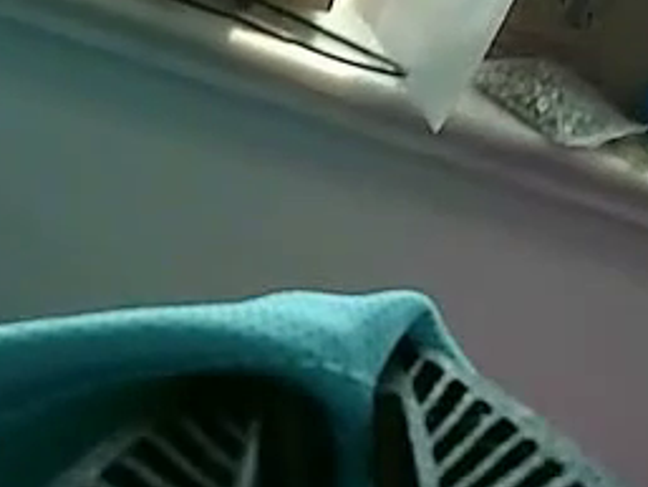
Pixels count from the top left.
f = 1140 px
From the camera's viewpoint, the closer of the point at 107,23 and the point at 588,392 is the point at 107,23.
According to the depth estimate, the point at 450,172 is 548mm from the camera.
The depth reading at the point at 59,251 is 585mm.
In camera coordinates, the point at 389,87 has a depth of 526mm.
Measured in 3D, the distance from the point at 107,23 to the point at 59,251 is 125mm.
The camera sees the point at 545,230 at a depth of 561mm.
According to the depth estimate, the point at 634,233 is 558mm from the camera.
